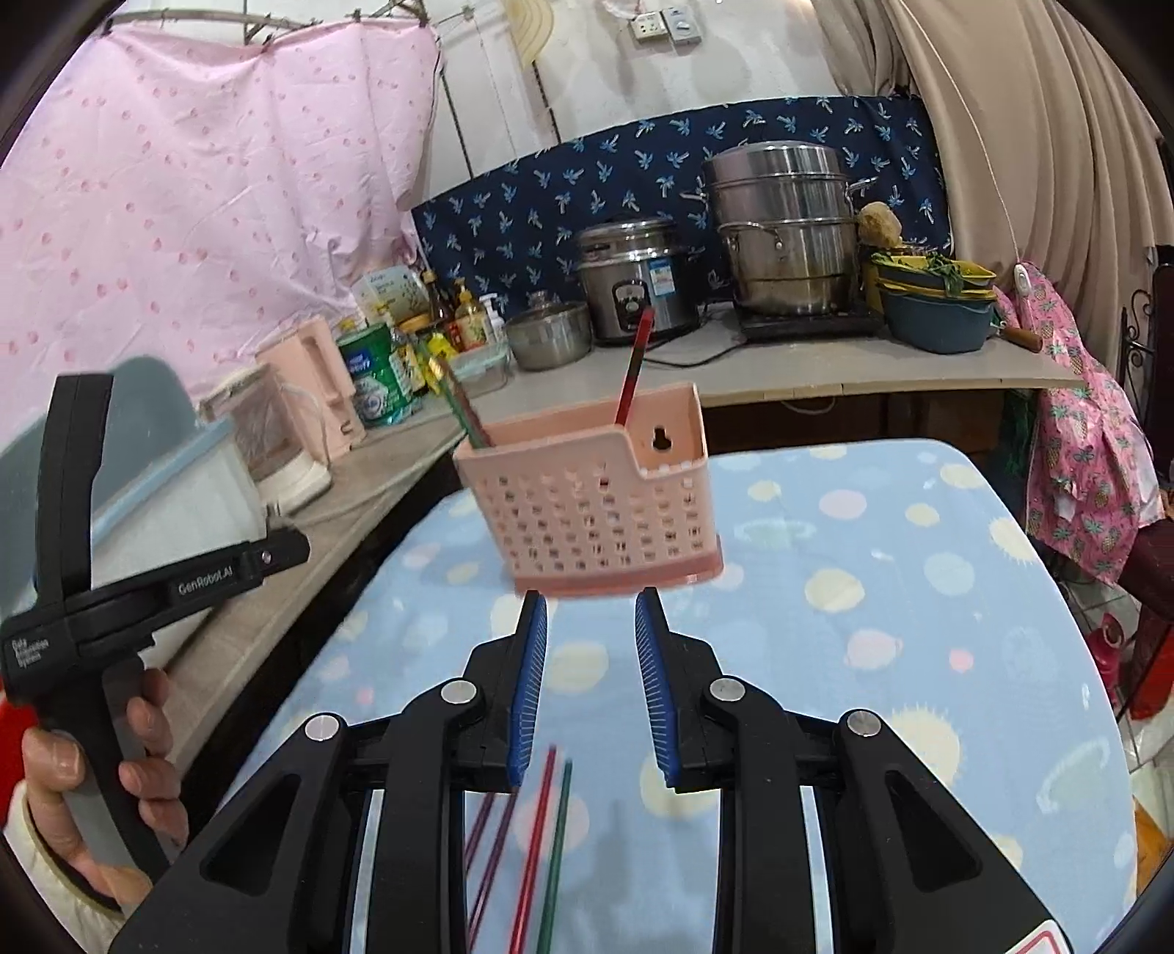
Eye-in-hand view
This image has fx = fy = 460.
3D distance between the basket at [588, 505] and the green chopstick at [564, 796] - 20.3 centimetres
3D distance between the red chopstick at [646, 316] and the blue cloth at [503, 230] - 104.5 centimetres
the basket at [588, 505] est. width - 17.8 centimetres
